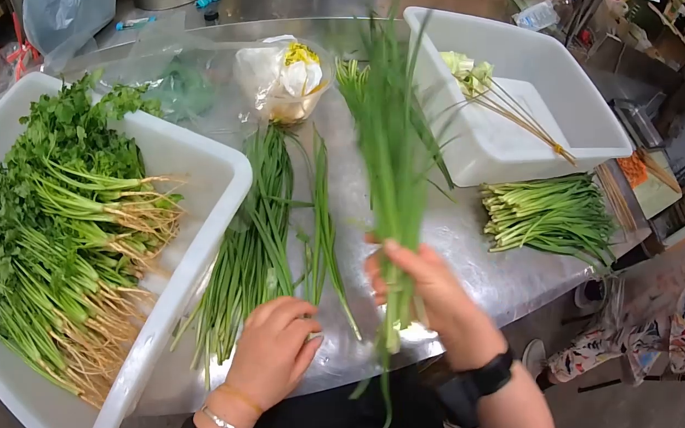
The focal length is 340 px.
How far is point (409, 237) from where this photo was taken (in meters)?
0.359

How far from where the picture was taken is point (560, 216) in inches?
21.46

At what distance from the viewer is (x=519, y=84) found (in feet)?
2.564

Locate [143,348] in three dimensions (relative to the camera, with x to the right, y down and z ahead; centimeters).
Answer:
(-17.0, 11.9, 23.8)

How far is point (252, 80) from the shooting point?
1.589 feet

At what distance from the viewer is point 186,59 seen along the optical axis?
501mm

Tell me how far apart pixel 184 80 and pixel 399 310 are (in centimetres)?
49.7

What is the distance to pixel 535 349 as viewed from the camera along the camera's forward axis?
1.119 meters

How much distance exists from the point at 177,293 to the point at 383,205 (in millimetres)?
223

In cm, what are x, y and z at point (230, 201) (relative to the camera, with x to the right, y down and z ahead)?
(-11.1, -1.2, 32.2)

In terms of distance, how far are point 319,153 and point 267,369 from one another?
35.5 cm

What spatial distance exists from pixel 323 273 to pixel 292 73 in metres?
0.334

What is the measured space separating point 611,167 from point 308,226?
85.4 cm

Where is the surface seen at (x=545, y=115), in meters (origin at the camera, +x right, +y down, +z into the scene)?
(0.531, -0.248, 0.735)

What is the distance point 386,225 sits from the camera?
35.7cm

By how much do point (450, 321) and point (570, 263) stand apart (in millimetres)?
411

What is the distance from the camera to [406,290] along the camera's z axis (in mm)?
349

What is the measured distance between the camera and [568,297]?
1.301 m
